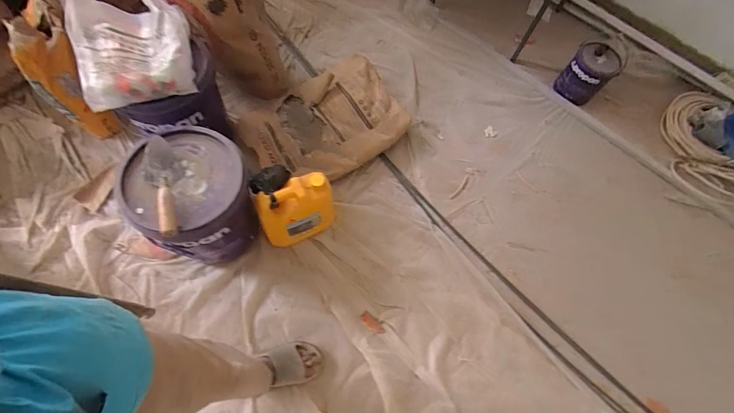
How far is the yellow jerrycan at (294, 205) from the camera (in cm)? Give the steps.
Edges: (260, 224), (332, 193)
Physical size ≈ 24.8 cm
Apparent size = √((332 - 260)² + (224 - 193)²) = 78 px
Focal length ≈ 360 px
Distance from the camera = focal length · physical size / apparent size = 360 · 24.8 / 78 = 114.5 cm
